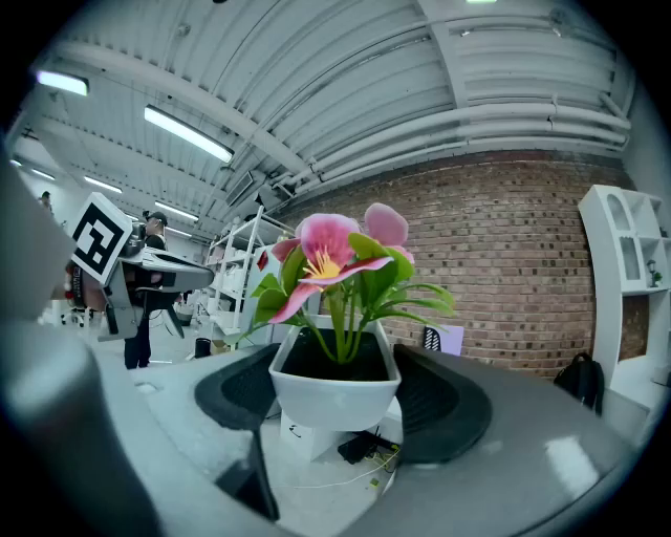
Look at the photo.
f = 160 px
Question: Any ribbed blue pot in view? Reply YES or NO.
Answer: NO

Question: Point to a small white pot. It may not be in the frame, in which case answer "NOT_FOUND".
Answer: (x=336, y=391)

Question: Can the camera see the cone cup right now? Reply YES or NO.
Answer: NO

